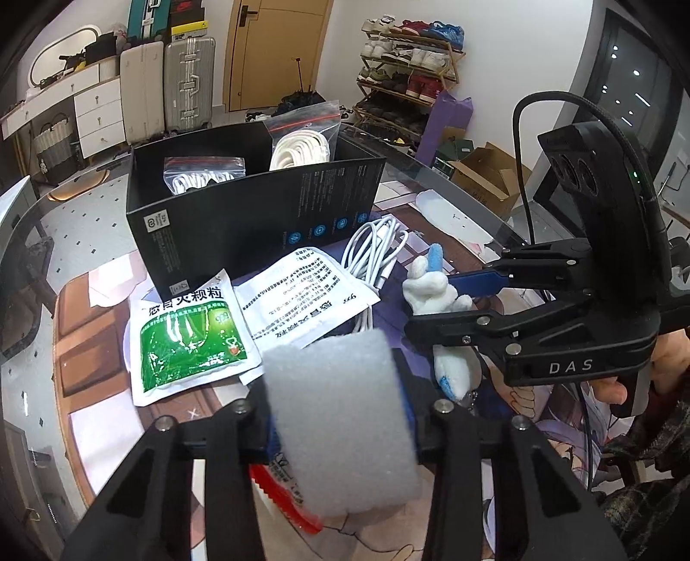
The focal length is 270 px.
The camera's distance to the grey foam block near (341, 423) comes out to 7.5 centimetres.
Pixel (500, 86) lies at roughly 96.3 centimetres from the camera.
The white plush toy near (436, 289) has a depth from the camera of 15.1 centimetres.
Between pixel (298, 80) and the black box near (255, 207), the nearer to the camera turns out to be the black box near (255, 207).
